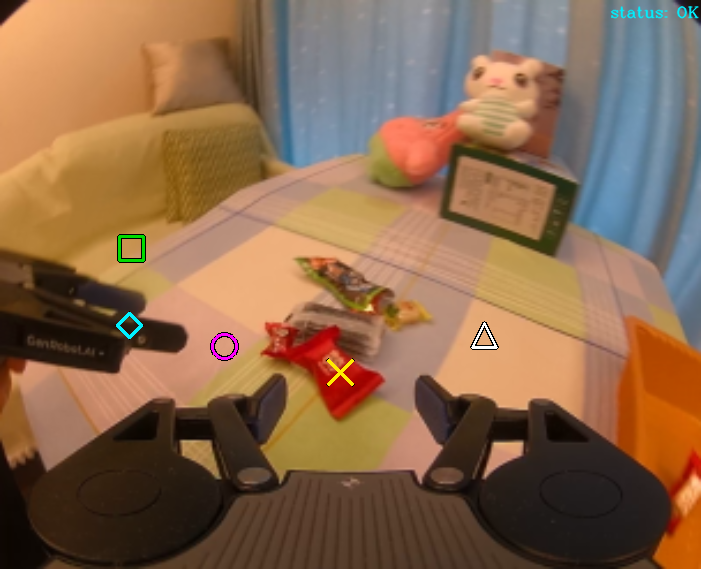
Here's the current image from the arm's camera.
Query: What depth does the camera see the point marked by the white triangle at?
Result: Approx. 30.6 cm.
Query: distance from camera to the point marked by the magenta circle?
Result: Approx. 27.9 cm.
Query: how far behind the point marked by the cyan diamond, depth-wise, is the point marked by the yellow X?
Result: Approx. 9.9 cm.
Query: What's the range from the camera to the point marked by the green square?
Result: Approx. 101.0 cm.
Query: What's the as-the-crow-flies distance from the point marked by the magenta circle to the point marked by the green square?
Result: Approx. 103.6 cm.
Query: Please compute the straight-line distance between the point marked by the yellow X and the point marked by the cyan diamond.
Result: Approx. 14.9 cm.
